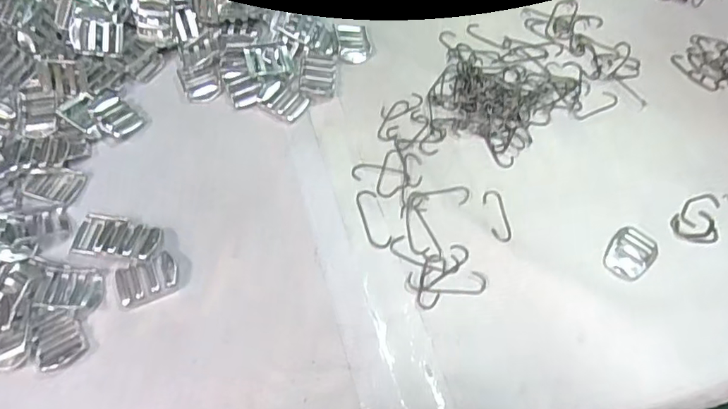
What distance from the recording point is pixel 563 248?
39.6cm

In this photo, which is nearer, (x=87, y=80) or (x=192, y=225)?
(x=192, y=225)

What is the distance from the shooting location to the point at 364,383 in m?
0.345

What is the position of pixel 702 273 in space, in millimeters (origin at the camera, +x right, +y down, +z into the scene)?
(239, 49, 392)

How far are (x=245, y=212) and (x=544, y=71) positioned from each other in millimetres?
278

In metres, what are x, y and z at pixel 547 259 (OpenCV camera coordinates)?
(0.129, 0.039, 0.391)

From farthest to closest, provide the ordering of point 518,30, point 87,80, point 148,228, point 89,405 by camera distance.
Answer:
1. point 518,30
2. point 87,80
3. point 148,228
4. point 89,405

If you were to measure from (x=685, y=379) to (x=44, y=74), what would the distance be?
514 millimetres

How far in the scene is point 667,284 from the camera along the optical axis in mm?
386

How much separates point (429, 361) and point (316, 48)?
0.906 ft

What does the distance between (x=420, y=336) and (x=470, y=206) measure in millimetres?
107

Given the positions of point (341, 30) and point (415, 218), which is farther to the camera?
point (341, 30)

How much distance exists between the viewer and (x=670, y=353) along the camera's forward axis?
362 mm

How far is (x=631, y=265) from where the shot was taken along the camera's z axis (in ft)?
1.274

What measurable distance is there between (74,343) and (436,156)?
28.4 centimetres

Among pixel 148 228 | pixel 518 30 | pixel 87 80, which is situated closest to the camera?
pixel 148 228

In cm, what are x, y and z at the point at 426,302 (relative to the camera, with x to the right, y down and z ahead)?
(4.2, 6.6, 37.3)

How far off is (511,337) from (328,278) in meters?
0.127

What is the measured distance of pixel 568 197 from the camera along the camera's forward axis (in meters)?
0.418

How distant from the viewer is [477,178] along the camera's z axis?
424 mm

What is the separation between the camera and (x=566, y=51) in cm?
48.8

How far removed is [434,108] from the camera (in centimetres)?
45.5
